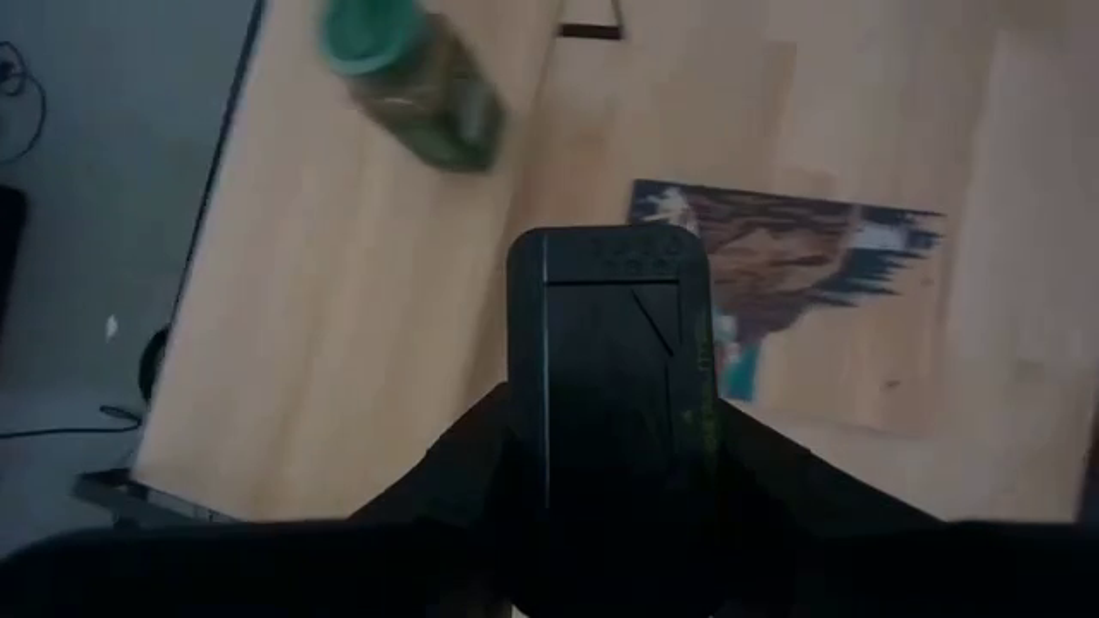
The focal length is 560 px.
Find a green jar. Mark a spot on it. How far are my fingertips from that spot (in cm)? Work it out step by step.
Where the fingertips would meet: at (604, 410), depth ≈ 11.0 cm
Green jar: at (399, 54), depth ≈ 20.9 cm
Forward = object depth − fingertip depth = 20.9 − 11.0 = 9.9 cm
Right of the fingertips ≈ -6.8 cm
Down from the fingertips ≈ -11.7 cm
Distance = √(forward² + right² + down²) = √(9.9² + (-6.8)² + (-11.7)²) = 16.8 cm
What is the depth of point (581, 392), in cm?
7.4
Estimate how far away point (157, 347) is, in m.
1.493
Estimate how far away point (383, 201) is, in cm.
31.9
